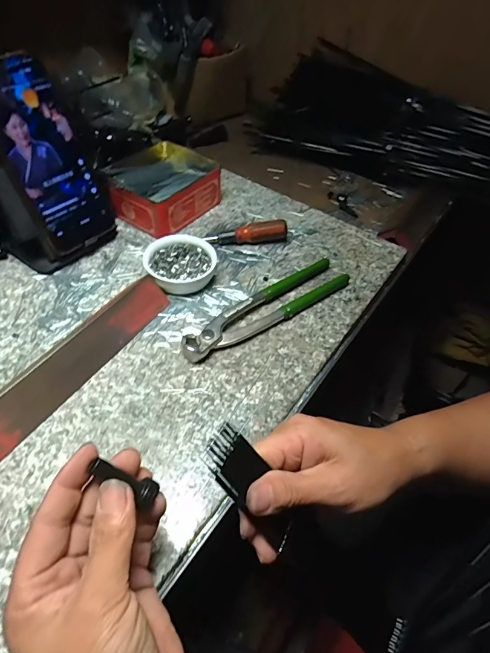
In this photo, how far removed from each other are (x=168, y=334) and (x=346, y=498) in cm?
22.1

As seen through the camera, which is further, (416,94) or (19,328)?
(416,94)

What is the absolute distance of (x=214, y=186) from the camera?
518 millimetres

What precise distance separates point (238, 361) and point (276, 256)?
6.36 inches

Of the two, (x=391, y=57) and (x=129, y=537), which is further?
(x=391, y=57)

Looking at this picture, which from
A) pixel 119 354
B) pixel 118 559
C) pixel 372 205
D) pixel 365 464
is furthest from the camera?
pixel 372 205

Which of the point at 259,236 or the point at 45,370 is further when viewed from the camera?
the point at 259,236

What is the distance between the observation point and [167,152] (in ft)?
1.818

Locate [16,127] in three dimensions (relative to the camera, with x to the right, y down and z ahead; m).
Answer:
(-0.205, -0.178, 0.372)

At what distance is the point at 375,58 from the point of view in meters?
0.824

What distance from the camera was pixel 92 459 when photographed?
0.211m

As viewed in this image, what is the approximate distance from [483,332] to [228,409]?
1.041 metres

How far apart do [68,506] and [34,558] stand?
2.5cm

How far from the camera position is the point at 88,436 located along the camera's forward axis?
1.011ft

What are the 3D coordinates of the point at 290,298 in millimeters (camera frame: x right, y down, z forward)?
(48, -29, 429)

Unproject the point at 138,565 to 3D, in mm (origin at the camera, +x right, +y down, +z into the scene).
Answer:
(-60, 135, 223)

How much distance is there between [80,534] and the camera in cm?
21.0

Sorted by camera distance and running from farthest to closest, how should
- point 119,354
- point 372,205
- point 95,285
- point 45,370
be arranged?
point 372,205 > point 95,285 > point 119,354 > point 45,370

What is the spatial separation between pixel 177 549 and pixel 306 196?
0.520m

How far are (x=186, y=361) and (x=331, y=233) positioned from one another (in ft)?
0.871

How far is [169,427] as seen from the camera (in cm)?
31.9

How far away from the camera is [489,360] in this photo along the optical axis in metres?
1.163

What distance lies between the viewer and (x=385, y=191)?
25.40 inches
